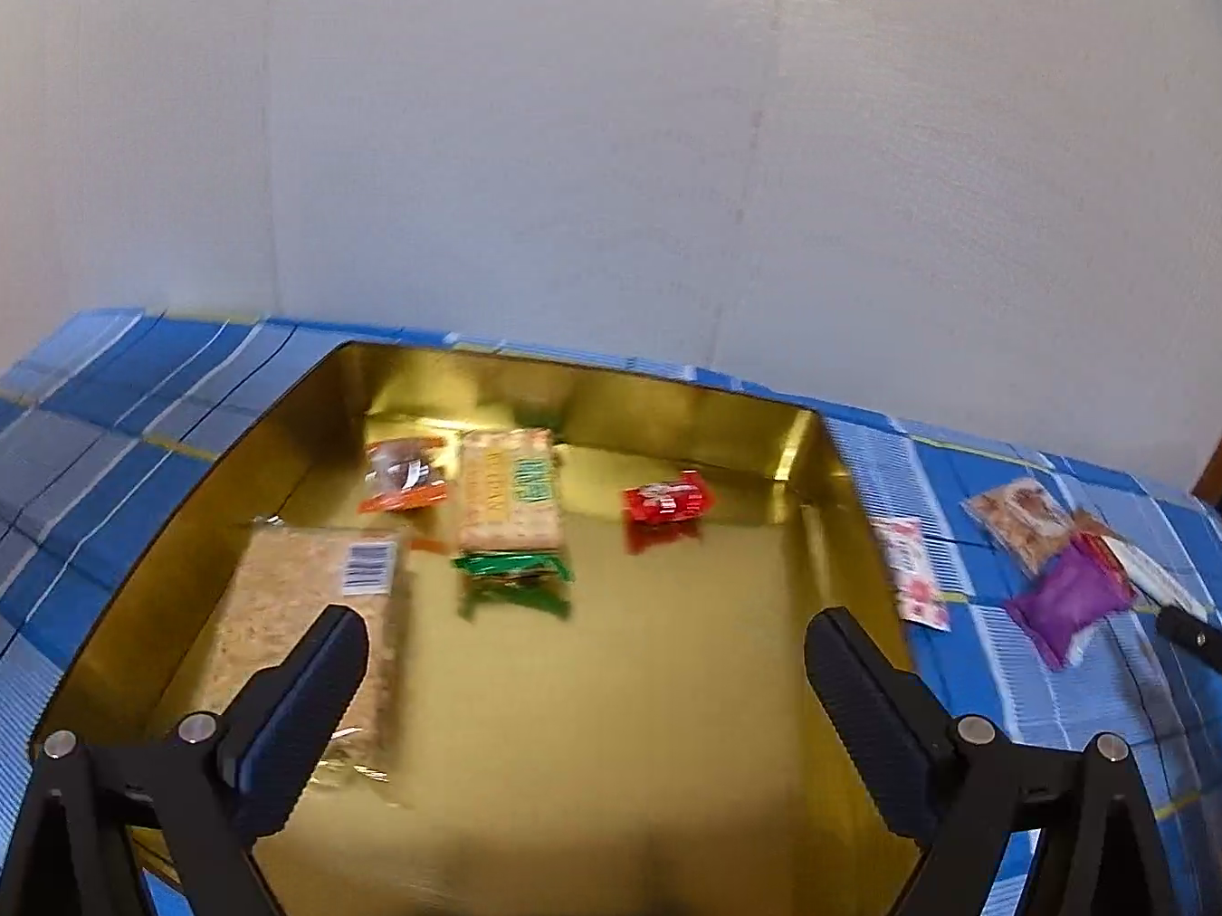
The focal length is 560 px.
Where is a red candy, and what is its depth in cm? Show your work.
Location: (663, 500)
Edge pixels: (626, 515), (708, 489)
Apparent span = √((708 - 626)² + (515 - 489)²) = 86 px
Actual span ≈ 4.3 cm
Depth = focal length · actual span / apparent span = 560 · 4.3 / 86 = 28.0 cm
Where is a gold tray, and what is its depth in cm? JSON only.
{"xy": [806, 441], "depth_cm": 28.7}
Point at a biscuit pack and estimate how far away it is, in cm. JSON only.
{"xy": [510, 492], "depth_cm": 25.4}
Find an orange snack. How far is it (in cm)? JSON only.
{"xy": [403, 472], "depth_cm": 25.2}
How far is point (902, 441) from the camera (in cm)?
36.4
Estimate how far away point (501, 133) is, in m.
0.348
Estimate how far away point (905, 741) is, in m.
0.064
